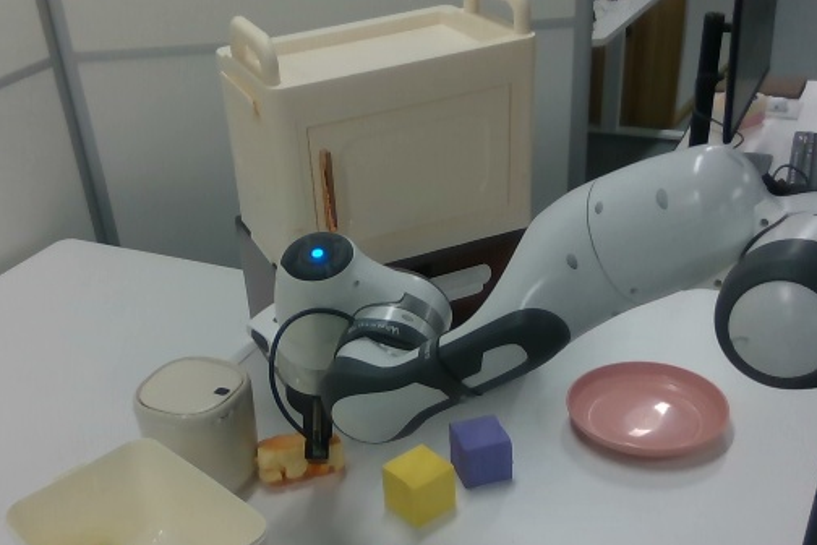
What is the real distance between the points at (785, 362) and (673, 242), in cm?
12.7
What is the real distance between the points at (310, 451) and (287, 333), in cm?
18.3
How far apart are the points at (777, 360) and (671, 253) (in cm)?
12.1
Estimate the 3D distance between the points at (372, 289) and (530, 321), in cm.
19.4
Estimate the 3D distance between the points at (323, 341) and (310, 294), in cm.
6.7
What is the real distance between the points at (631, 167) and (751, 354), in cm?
18.7
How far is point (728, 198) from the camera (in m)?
0.718
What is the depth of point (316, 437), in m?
1.123
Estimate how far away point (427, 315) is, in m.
0.950
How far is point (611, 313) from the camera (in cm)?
81.1
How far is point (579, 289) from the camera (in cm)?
79.0
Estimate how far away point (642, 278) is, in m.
0.765
